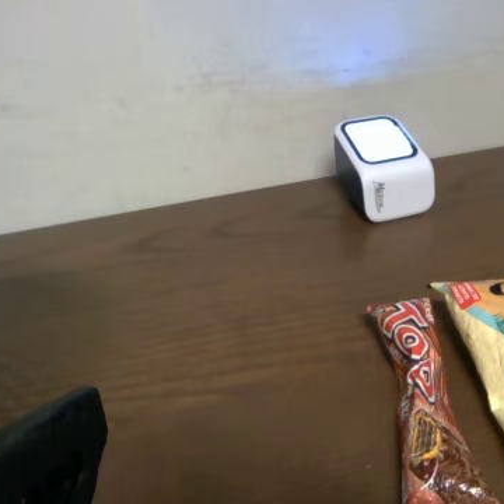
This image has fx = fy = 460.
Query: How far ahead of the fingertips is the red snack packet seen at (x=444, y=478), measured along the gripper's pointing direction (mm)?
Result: 88
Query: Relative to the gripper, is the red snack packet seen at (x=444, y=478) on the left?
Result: No.
